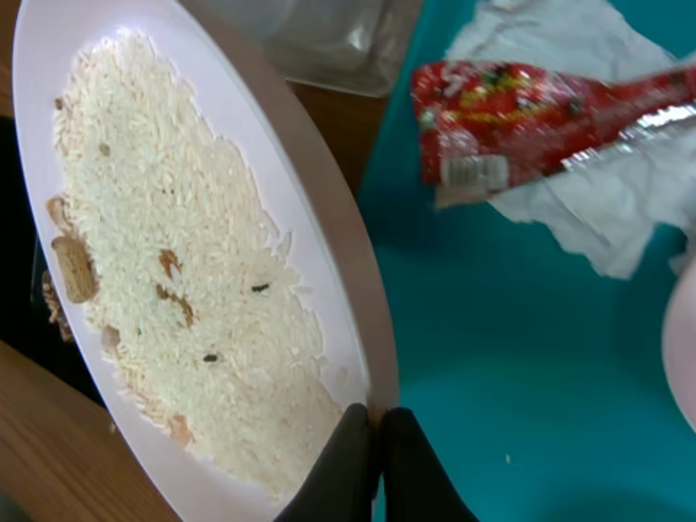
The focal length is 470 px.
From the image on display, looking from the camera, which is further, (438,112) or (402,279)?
(402,279)

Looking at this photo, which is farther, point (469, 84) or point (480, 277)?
point (480, 277)

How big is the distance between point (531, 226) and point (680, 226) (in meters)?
0.067

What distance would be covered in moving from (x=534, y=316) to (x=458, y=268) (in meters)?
0.048

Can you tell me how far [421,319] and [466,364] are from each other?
3.6 cm

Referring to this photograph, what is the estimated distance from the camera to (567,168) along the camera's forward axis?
204 mm

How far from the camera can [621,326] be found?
226mm

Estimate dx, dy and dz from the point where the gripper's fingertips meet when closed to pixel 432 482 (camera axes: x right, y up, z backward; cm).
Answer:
(0.6, 0.4, 3.2)

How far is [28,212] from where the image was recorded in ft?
1.431

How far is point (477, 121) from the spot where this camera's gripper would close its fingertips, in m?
0.173

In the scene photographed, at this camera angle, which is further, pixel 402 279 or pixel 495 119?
pixel 402 279

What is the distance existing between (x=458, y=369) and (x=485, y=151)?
0.124m

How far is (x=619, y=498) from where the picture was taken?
0.773 feet

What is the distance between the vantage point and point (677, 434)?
22.0cm

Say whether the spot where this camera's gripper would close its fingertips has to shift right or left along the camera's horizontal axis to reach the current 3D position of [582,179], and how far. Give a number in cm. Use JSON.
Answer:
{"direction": "right", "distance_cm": 10.6}

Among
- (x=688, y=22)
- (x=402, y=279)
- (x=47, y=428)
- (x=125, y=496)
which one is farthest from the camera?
(x=47, y=428)

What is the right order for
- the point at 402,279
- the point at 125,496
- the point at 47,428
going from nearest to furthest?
the point at 402,279
the point at 125,496
the point at 47,428

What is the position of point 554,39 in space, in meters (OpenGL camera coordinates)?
(0.102, 0.109, -0.224)

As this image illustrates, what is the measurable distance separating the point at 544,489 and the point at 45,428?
18.23 inches

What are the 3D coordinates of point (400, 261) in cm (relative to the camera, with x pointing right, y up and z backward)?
(3.2, 0.0, -27.8)

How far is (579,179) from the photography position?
0.712ft

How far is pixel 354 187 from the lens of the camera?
29.4cm

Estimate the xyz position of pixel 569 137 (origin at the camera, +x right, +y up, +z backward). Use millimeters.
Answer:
(96, 54, -197)

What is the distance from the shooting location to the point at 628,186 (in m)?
0.206

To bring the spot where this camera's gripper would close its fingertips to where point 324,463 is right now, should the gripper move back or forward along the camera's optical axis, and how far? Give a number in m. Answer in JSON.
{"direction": "back", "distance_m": 0.026}

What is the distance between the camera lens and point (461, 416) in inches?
10.69

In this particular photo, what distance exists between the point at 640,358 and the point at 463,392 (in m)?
0.095
